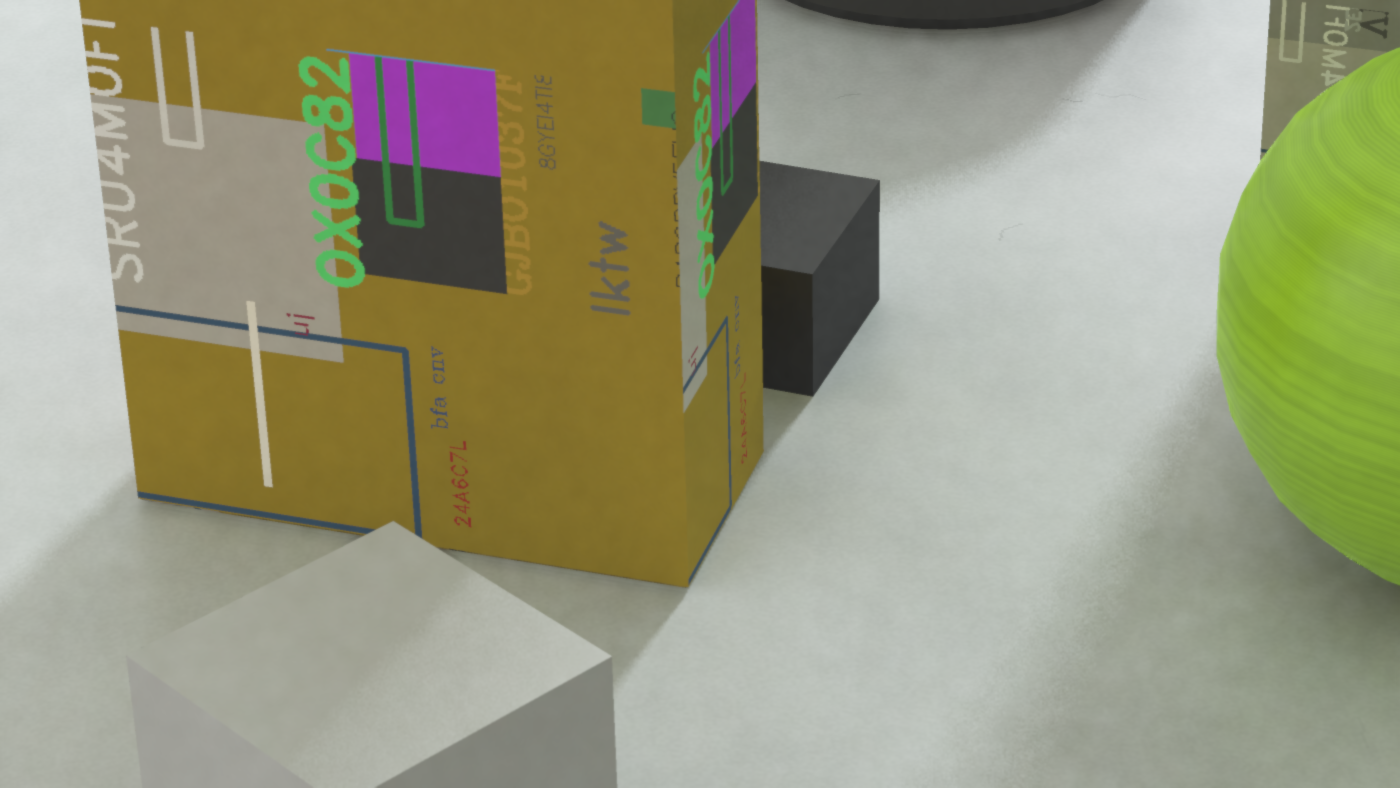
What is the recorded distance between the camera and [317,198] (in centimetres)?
53.2

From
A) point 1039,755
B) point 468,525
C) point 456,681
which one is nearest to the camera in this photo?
point 456,681

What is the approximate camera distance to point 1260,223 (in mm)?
520

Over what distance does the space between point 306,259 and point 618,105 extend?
0.187ft

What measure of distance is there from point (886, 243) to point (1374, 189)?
142 millimetres

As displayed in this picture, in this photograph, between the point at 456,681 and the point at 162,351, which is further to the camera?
the point at 162,351

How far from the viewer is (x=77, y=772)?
0.514 metres

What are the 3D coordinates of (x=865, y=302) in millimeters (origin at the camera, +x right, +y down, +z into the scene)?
(27, -15, 611)

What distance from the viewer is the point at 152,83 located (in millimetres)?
530

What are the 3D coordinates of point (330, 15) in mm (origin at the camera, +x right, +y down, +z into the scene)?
(-50, -52, 515)

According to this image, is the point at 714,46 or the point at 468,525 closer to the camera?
the point at 714,46

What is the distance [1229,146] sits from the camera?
66.1 cm

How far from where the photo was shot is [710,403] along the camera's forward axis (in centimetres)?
54.4

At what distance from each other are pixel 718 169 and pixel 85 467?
0.116 m

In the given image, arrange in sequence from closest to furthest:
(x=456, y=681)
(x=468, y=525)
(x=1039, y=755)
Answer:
(x=456, y=681), (x=1039, y=755), (x=468, y=525)

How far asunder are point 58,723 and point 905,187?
0.641 feet

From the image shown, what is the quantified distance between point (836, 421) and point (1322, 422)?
0.325 ft

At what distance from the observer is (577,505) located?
0.545 m

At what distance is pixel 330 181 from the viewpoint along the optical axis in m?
0.529

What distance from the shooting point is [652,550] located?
54.5 cm

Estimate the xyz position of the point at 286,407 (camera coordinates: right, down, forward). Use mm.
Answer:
(-60, 2, 552)

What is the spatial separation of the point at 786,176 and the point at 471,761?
0.594ft
